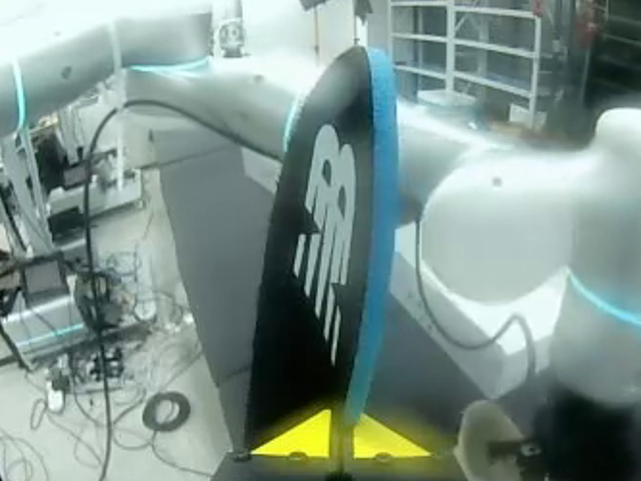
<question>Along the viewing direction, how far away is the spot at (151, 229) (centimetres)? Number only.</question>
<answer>267.1</answer>
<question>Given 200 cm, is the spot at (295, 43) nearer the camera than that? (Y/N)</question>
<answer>N</answer>
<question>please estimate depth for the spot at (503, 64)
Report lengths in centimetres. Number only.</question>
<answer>350.9</answer>
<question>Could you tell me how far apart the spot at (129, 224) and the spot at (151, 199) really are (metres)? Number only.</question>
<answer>0.364</answer>
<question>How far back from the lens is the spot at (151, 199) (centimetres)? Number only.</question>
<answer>307.5</answer>
